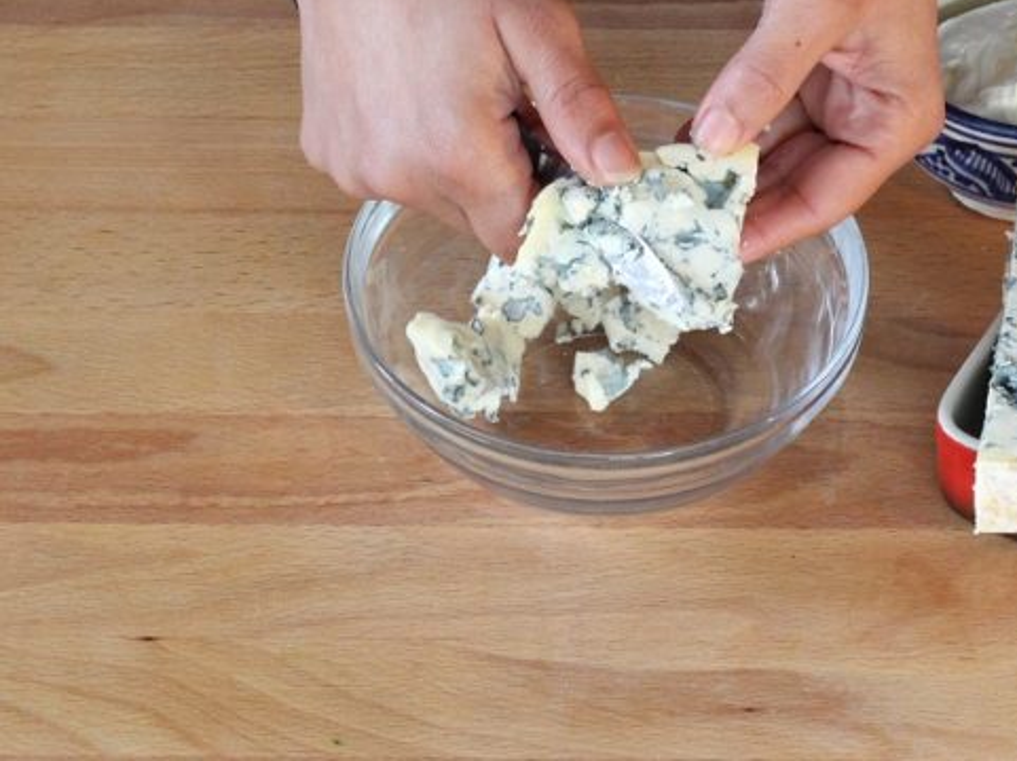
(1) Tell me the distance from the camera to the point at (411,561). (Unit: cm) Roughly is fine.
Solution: 96 centimeters
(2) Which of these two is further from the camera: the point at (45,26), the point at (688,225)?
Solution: the point at (45,26)
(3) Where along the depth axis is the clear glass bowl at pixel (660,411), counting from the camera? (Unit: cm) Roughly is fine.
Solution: 102 centimeters
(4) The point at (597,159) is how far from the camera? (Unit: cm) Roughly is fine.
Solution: 95 centimeters
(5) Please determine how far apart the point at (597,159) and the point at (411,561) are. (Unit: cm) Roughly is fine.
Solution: 15 centimeters
